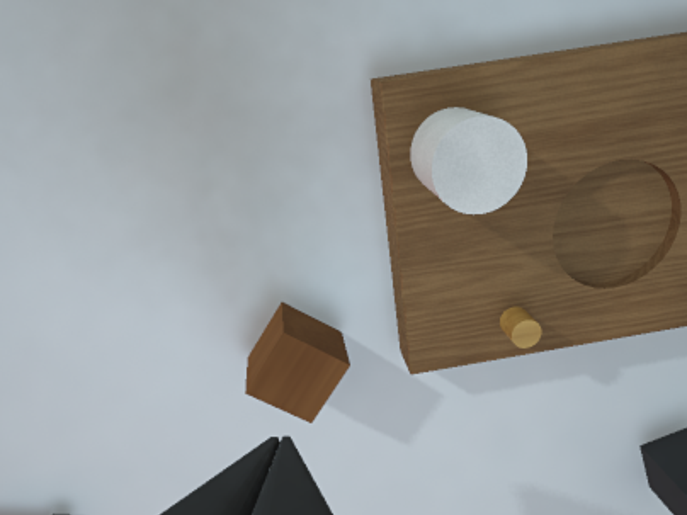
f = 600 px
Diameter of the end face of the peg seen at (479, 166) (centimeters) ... 2.7
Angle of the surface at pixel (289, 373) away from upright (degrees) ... 90
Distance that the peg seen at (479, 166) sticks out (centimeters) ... 2.6
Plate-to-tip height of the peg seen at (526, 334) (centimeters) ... 1.1
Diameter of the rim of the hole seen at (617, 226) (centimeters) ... 4.5
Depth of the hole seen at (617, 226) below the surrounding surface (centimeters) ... 0.5
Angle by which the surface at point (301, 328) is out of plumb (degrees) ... 0
